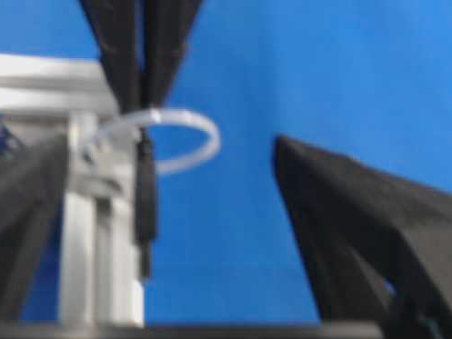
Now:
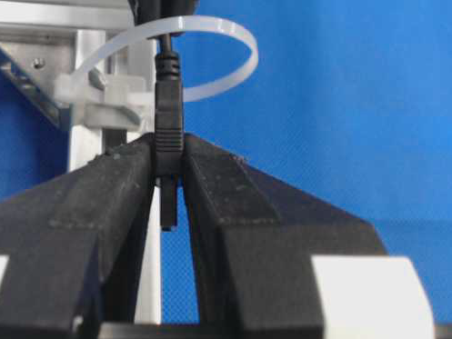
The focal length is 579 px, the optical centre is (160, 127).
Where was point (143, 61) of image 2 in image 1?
[126, 140]
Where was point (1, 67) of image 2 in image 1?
[6, 142]
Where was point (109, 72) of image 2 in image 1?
[98, 149]
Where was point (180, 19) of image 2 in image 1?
[153, 112]
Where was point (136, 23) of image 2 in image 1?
[121, 113]
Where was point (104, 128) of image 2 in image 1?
[94, 196]
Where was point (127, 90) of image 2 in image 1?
[113, 163]
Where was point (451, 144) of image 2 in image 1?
hidden
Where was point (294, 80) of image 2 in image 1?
[255, 153]
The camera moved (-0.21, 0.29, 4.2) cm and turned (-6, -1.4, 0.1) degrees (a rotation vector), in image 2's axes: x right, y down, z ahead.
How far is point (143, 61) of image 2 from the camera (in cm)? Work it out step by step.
Same point in image 1: (126, 140)
Lens distortion: small
With the camera's turn undone = (126, 140) rotated by (6, 1.4, -0.1) degrees = (140, 79)
Disparity in y = 79 − 61 = 18 px
Pixels from centre = 79 − 127 = -48 px
Depth = (focal length × move down − pixels from centre × move ahead) / disparity = (579 × 0.29 − (-48) × 4.2) / 18 = (167.91 − (-201.6)) / 18 = 369.51 / 18 = 20.5 cm
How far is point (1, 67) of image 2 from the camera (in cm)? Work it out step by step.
Same point in image 1: (6, 142)
Lens distortion: small
With the camera's turn undone = (6, 142) rotated by (6, 1.4, -0.1) degrees = (21, 82)
Disparity in x = 21 − 1 = 20 px
Pixels from centre = 21 − 160 = -139 px
Depth = (focal length × move right − pixels from centre × move ahead) / disparity = (579 × (-0.21) − (-139) × 4.2) / 20 = (-121.59 − (-583.8)) / 20 = 462.21 / 20 = 23.1 cm
